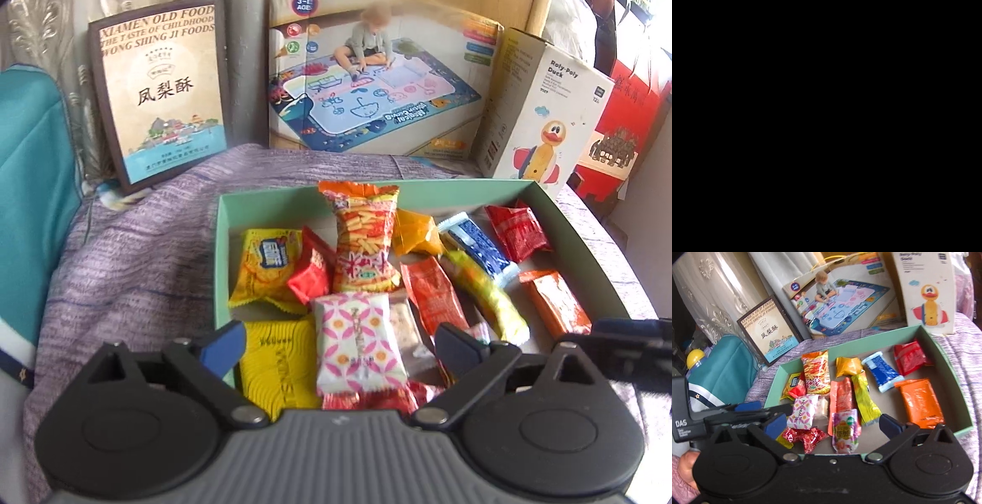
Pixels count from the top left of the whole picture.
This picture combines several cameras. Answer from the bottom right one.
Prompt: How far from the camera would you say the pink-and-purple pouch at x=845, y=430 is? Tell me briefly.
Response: Maybe 0.229 m.

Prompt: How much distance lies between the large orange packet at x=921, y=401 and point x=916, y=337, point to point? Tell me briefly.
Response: They're about 0.161 m apart.

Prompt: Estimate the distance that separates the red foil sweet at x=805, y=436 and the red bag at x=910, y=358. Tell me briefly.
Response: That's roughly 0.249 m.

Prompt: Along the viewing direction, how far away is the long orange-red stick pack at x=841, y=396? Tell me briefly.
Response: Looks like 0.282 m.

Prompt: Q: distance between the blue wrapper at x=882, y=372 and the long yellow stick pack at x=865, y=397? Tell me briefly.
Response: Estimated: 0.070 m.

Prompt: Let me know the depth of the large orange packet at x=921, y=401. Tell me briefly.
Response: Close to 0.197 m.

